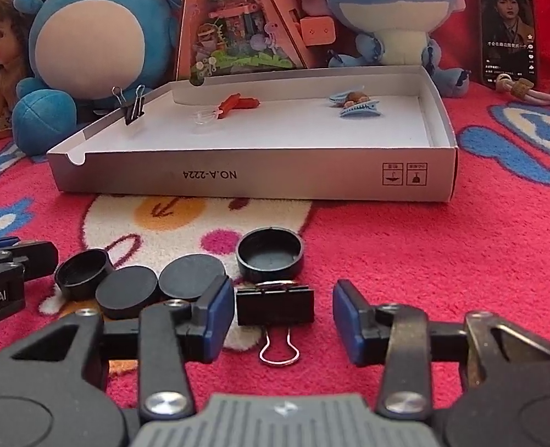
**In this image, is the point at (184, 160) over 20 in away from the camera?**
no

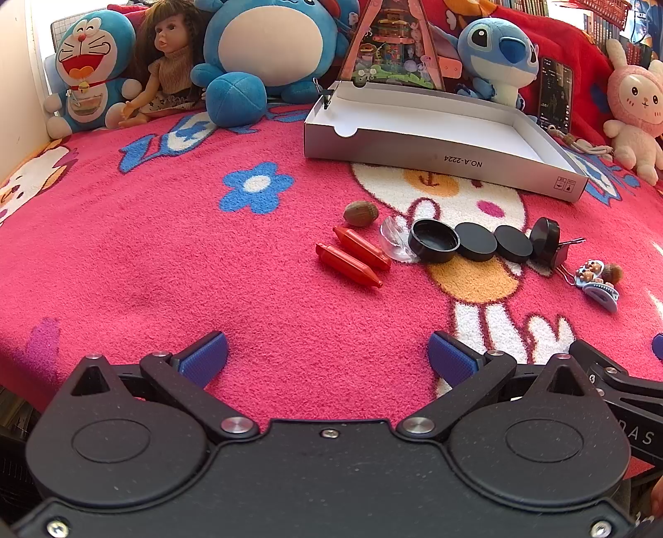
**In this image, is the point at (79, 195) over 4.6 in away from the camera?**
yes

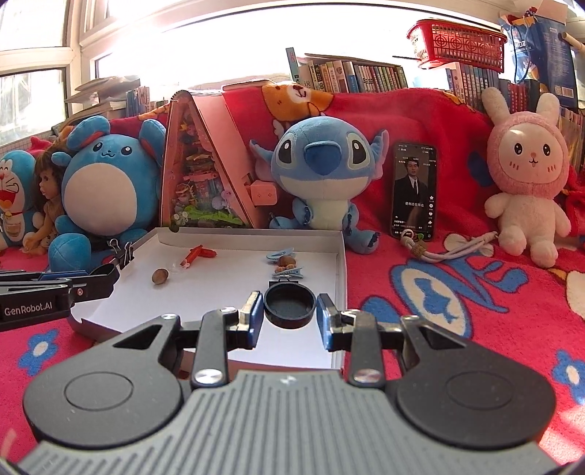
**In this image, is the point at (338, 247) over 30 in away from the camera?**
no

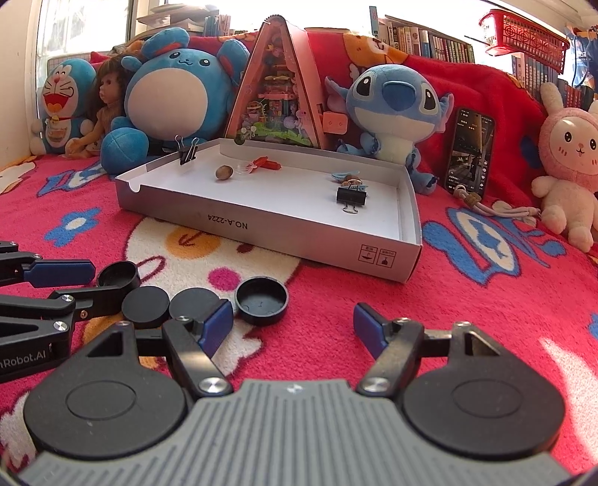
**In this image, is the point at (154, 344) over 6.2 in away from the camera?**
no

